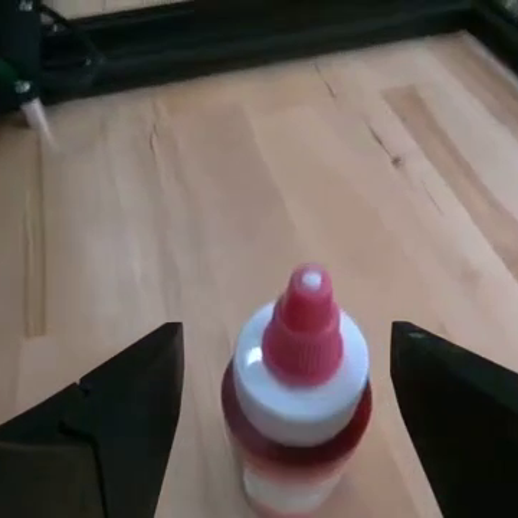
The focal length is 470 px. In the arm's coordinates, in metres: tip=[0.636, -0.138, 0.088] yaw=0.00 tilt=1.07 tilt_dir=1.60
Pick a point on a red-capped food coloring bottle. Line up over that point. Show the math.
Red-capped food coloring bottle: at (301, 389)
Where the gripper would land: (290, 455)
Offset right in the image ≈ 0.001 m
Offset up in the image ≈ -0.019 m, after correcting for the viewing angle (in raw pixels, the point is above the landing spot)
Image right, in the arm's axes = (cos(yaw), sin(yaw)) = (cos(0.00), sin(0.00)) = (1.000, 0.000)
Image up, in the arm's axes = (-sin(yaw), cos(yaw)) = (0.000, 1.000)
Move = offset right · image right + offset up · image up = 0.001 · (1.000, 0.000) + (-0.019) · (0.000, 1.000) = (0.001, -0.019) m
New position = tip + move = (0.636, -0.138) + (0.001, -0.019) = (0.637, -0.157) m
Length of the move = √(0.001² + (-0.019)²) = 0.019 m
Lined up before the move (within 0.02 m)? 0.019 < 0.02, so yes
